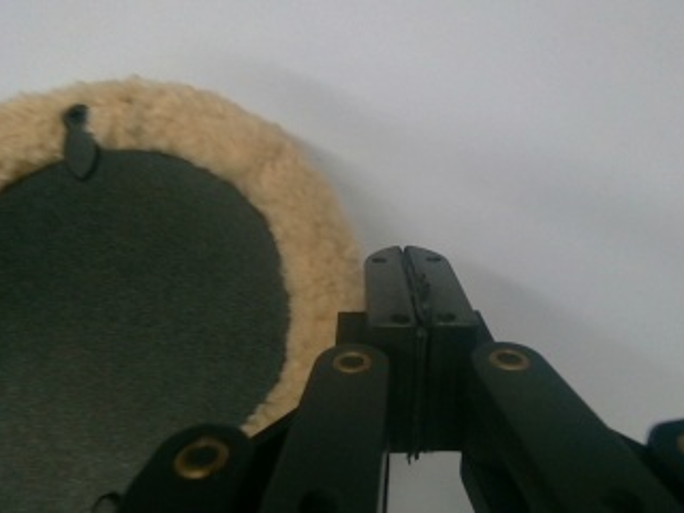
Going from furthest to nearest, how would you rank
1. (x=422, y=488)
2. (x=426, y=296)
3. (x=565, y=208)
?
(x=565, y=208) > (x=422, y=488) > (x=426, y=296)

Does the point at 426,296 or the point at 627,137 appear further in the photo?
the point at 627,137

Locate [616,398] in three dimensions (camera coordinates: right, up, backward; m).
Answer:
(0.081, -0.042, -0.132)

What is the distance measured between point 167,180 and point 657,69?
0.175m

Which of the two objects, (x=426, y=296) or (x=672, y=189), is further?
(x=672, y=189)

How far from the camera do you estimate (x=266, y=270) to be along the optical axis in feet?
0.368

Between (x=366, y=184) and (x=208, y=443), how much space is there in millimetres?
106

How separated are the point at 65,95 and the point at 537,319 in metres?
0.147

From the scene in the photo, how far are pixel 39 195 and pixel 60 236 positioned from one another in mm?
13

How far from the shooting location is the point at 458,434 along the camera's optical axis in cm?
8.1

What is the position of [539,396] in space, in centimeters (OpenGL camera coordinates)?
(2.7, -1.9, -6.3)

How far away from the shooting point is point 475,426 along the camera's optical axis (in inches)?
2.90

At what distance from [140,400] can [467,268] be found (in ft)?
0.318

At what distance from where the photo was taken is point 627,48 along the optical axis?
168 millimetres

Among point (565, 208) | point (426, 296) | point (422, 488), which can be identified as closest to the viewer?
point (426, 296)

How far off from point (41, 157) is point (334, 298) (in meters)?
0.083

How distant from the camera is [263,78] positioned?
16.4cm

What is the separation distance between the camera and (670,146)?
156mm

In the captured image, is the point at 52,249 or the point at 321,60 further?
the point at 321,60

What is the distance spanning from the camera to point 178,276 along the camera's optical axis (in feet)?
0.369

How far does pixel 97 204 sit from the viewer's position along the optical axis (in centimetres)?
11.8

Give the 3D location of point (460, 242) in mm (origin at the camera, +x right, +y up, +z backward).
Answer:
(38, 4, -146)

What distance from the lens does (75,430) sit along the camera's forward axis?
0.105 meters
